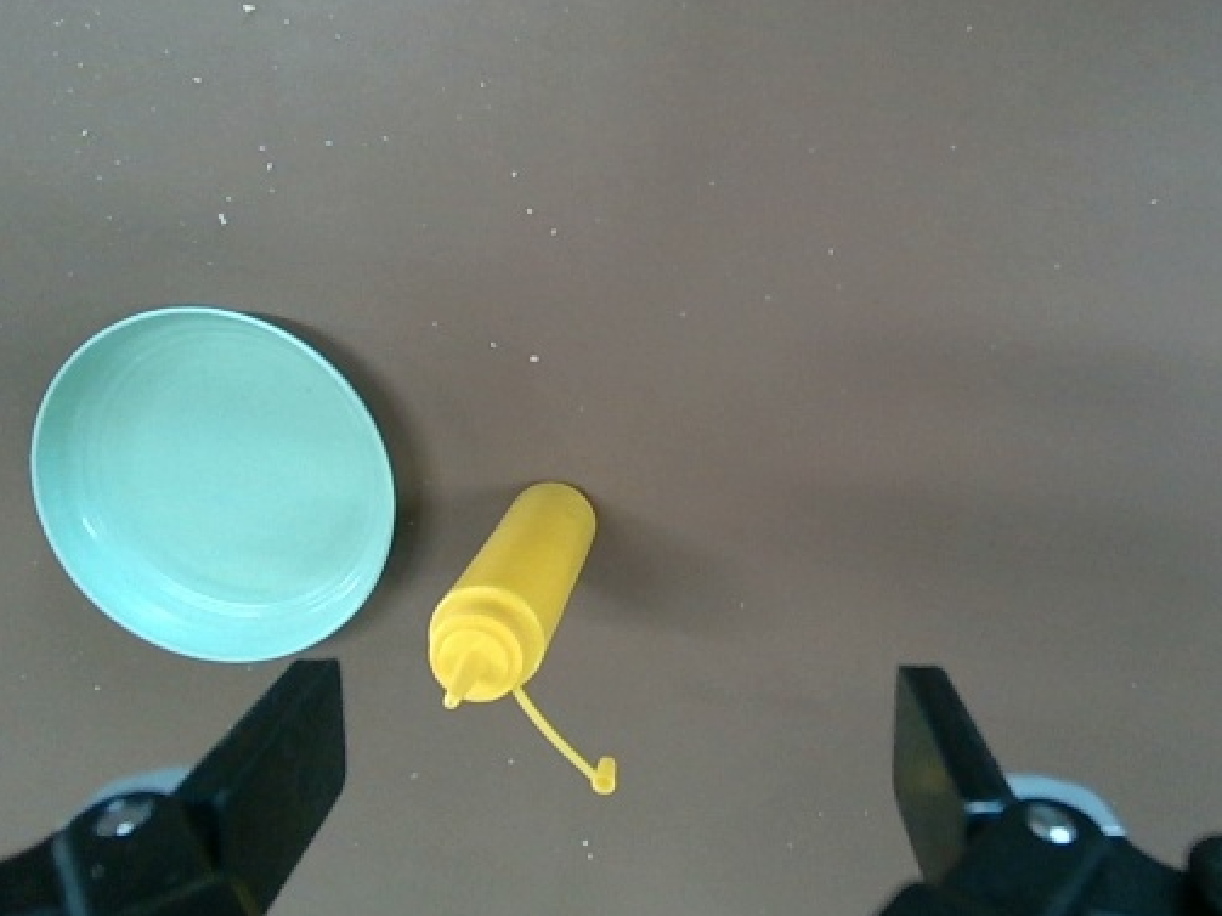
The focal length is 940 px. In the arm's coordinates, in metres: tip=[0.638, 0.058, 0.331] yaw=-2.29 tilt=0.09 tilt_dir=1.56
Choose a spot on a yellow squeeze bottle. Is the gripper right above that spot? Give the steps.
Yellow squeeze bottle: pixel (494, 620)
Spot straight below the gripper: (704, 350)
Offset right in the picture ≈ -0.080 m
Offset up in the picture ≈ -0.083 m
Picture right, in the arm's axes = (cos(yaw), sin(yaw)) = (cos(-2.29), sin(-2.29)) = (-0.659, -0.752)
Picture up, in the arm's axes = (-sin(yaw), cos(yaw)) = (0.752, -0.659)
Move = offset right × picture right + offset up × picture up = -0.080 × (-0.659, -0.752) + (-0.083) × (0.752, -0.659) = (-0.010, 0.115) m
Target = tip + move = (0.638, 0.058) + (-0.010, 0.115) = (0.628, 0.173) m
Distance to move = √((-0.010)² + 0.115²) = 0.115 m
Lined up (within 0.02 m)? 0.115 ≥ 0.02, so no
